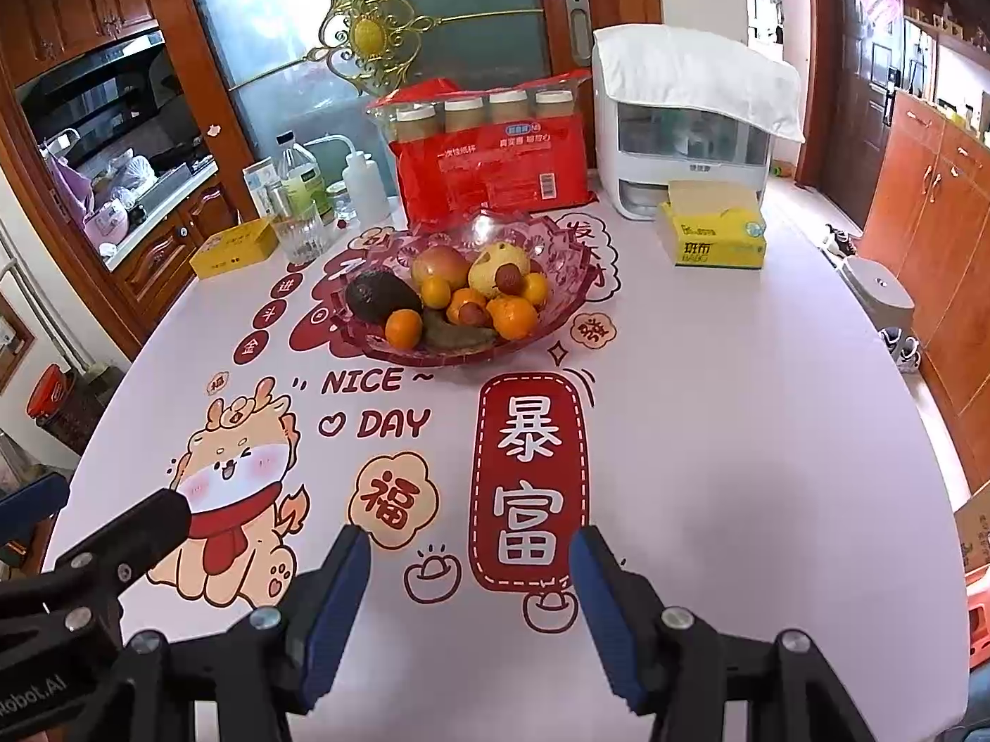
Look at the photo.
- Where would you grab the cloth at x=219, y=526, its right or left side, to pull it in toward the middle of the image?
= right
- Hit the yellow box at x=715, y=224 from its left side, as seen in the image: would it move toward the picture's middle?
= no
